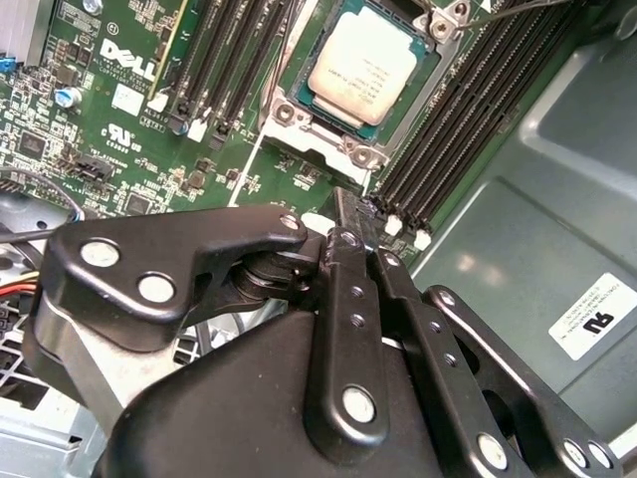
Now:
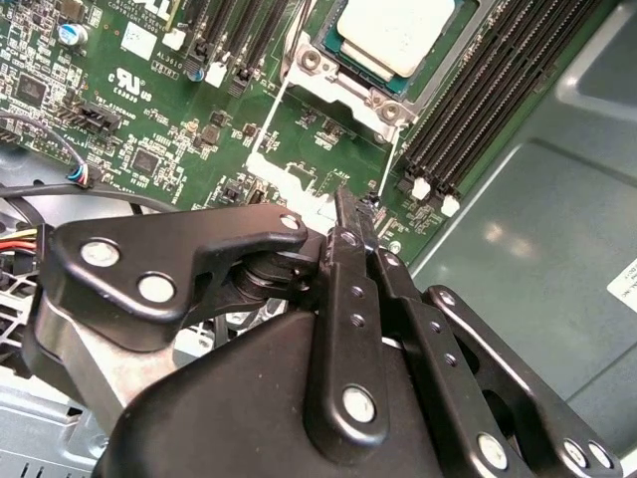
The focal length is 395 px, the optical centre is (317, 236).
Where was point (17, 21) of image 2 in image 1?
[18, 86]
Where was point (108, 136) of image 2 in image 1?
[103, 184]
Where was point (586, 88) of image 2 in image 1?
[545, 131]
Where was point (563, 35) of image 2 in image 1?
[523, 81]
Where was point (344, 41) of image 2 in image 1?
[315, 95]
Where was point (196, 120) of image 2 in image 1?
[183, 167]
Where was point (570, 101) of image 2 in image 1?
[531, 143]
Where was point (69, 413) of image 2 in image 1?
[70, 440]
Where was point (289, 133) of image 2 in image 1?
[269, 177]
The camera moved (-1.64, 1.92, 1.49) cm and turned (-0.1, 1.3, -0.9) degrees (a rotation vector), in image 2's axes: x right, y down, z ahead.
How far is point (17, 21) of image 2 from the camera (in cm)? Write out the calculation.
In image 1: (18, 86)
Lens distortion: small
Corrected for the turn = (18, 86) rotated by (0.1, -1.3, 0.9) degrees = (6, 78)
Parallax in y = 78 - 21 = 57 px
Pixels from centre = 78 - 236 = -158 px
Depth = (focal length * move down - pixels from centre * move ahead) / parallax = (395 * 1.92 - (-158) * 1.49) / 57 = (758.4 - (-235.42)) / 57 = 993.82 / 57 = 17.4 cm
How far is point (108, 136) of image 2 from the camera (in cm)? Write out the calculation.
In image 1: (103, 184)
Lens distortion: small
Corrected for the turn = (103, 184) rotated by (0.1, -1.3, 0.9) degrees = (92, 179)
Parallax in y = 179 - 136 = 43 px
Pixels from centre = 179 - 236 = -57 px
Depth = (focal length * move down - pixels from centre * move ahead) / parallax = (395 * 1.92 - (-57) * 1.49) / 43 = (758.4 - (-84.93)) / 43 = 843.33 / 43 = 19.6 cm
